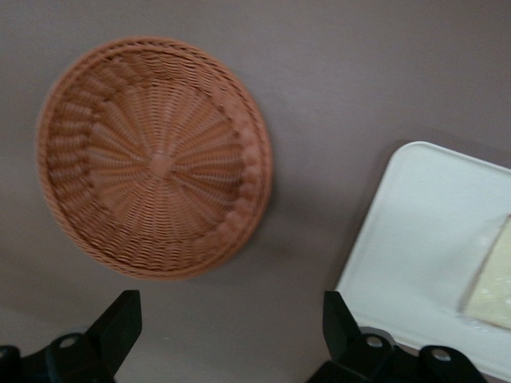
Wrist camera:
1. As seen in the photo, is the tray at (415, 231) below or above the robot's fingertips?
The tray at (415, 231) appears above the robot's fingertips in the photo.
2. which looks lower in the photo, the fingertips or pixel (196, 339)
Pixel (196, 339) is lower in the photo.
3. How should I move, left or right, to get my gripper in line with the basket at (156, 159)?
Confirmed: left.
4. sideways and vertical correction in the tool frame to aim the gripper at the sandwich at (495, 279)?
Move 32.3 cm to the right and 9.6 cm down.
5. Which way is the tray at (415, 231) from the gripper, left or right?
My answer: right.
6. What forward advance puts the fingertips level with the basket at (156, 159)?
Looks like 26.5 cm.
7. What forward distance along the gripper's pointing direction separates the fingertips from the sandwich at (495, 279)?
Estimated 22.3 cm.
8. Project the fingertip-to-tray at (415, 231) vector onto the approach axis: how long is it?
About 23.6 cm along the axis.
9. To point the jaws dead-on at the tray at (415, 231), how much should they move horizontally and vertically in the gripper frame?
The sideways and vertical offset from the gripper's axis to the tray at (415, 231) is 22.0 cm to the right and 3.5 cm down.
